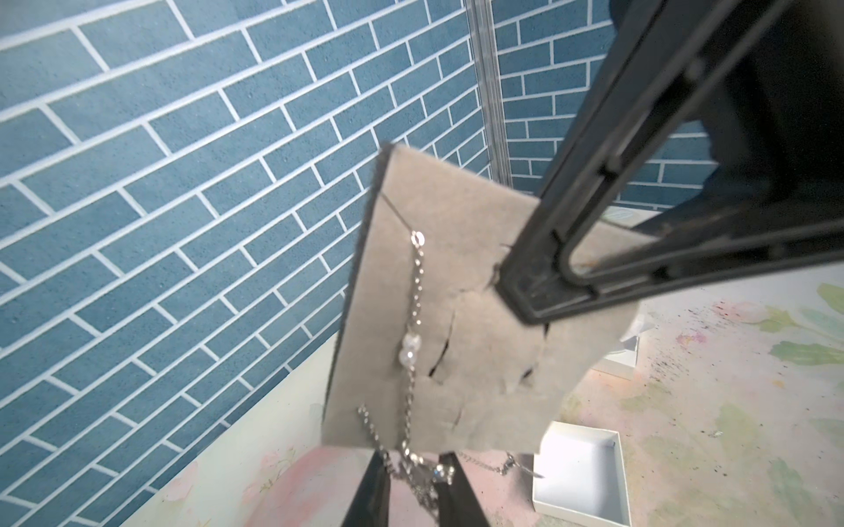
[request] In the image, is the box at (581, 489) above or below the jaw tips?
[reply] below
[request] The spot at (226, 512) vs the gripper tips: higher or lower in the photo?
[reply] lower
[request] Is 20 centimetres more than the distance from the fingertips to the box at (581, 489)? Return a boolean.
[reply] false
